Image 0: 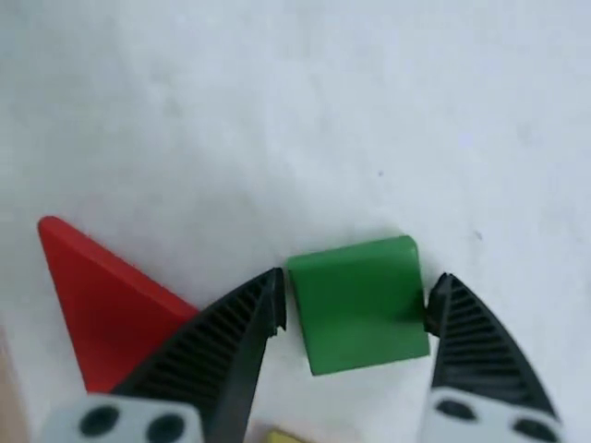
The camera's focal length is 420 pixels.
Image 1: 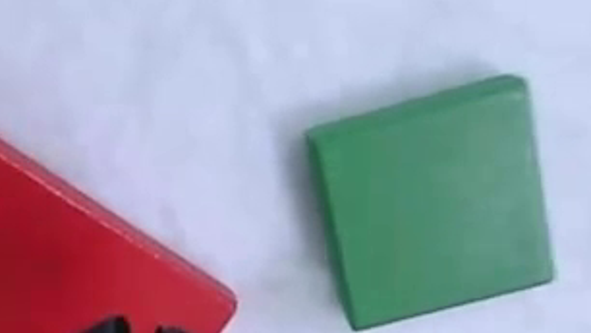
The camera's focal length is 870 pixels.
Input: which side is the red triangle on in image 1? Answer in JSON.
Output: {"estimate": "left"}
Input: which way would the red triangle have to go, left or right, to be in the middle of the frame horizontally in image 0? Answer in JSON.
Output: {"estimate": "right"}
